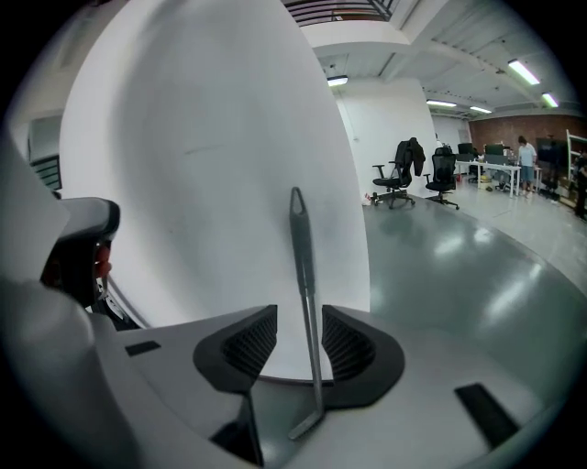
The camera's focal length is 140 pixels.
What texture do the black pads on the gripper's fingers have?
They have ridges running across their inner faces.

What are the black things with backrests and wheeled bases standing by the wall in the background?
Office chairs

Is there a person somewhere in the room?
Yes, someone is standing near the desks in the background.

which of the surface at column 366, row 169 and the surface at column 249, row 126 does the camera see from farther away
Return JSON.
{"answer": "surface at column 366, row 169"}

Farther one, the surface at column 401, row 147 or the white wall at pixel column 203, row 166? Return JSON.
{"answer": "surface at column 401, row 147"}

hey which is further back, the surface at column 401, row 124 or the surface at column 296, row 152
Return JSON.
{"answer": "surface at column 401, row 124"}

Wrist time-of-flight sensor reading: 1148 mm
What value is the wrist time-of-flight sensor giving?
The wrist time-of-flight sensor reads 1148 mm.

